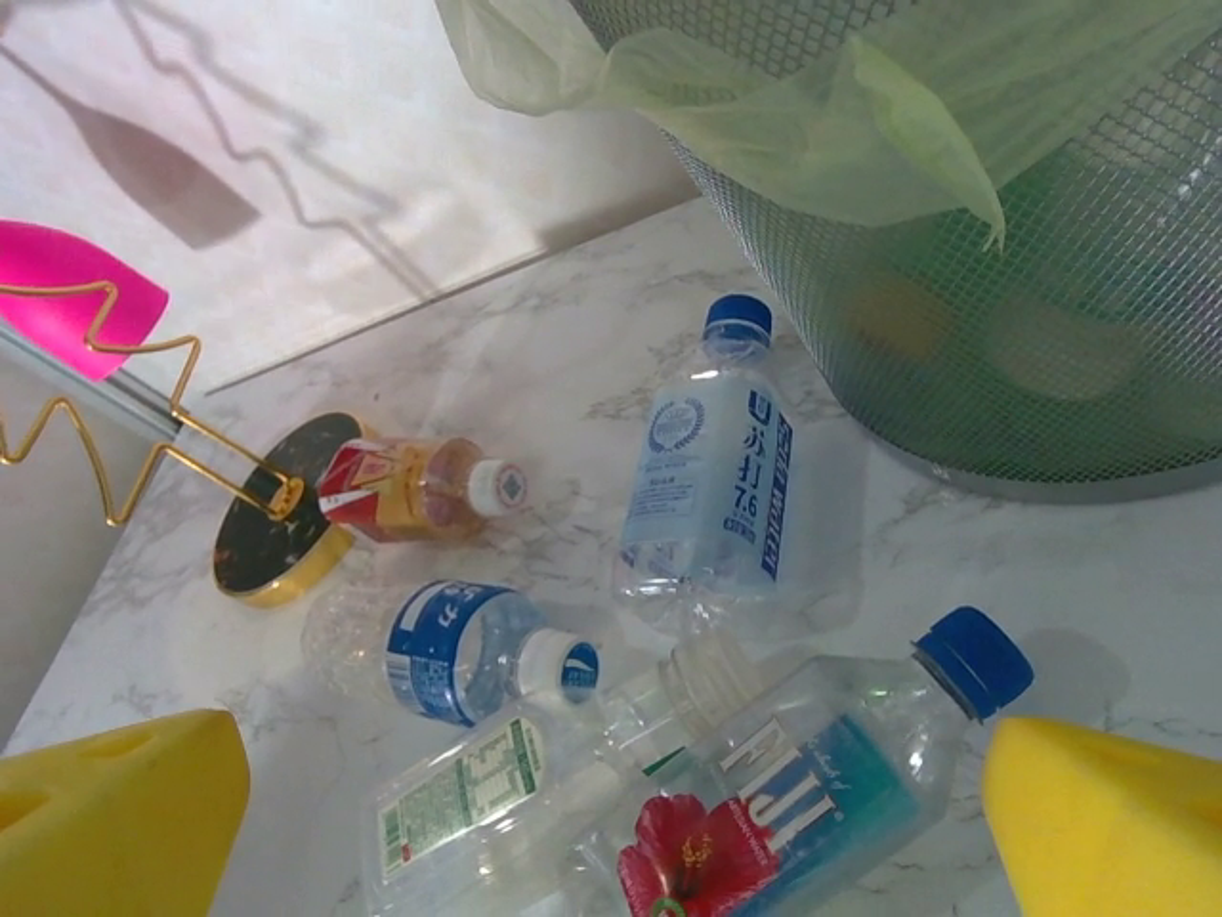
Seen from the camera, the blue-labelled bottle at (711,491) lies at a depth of 29 cm.
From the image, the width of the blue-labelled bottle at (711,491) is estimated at 6 cm.
